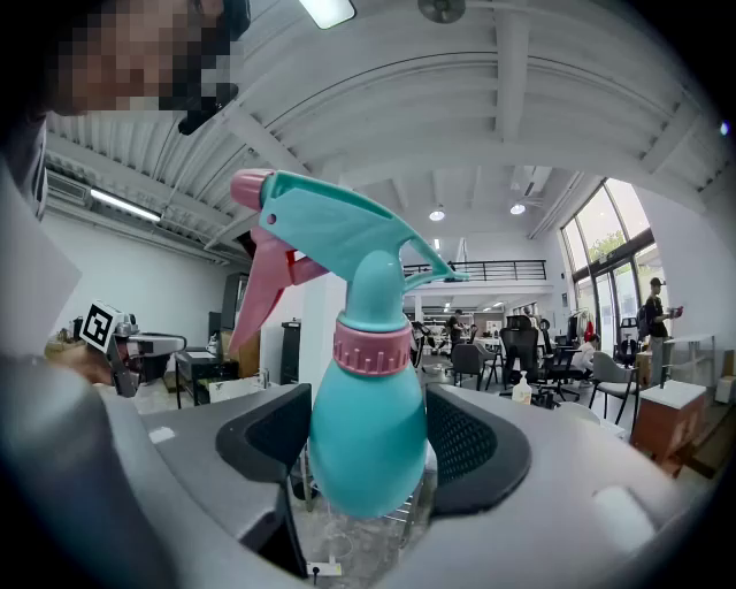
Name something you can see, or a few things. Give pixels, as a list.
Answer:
- teal spray bottle (369,403)

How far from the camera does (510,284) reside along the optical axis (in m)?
5.34

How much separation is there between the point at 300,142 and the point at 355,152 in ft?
1.74

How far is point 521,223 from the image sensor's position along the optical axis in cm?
506.1

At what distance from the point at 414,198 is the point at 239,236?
20.115 ft

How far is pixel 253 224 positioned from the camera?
211.9 cm

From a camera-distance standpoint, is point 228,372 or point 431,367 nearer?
point 228,372

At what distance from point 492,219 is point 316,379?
25.395 ft

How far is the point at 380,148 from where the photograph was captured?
1268 mm

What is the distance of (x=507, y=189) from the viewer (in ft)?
14.33

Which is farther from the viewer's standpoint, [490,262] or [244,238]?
[490,262]

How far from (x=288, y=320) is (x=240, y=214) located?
1.74 metres

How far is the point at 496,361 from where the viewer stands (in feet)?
8.08

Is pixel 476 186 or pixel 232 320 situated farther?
pixel 476 186

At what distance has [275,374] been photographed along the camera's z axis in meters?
1.68

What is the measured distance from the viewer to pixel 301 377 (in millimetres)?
1151

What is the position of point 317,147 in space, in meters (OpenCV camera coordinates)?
(-0.477, -1.407, 1.298)

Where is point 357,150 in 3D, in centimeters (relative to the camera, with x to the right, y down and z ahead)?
(-11.0, -139.7, 135.2)
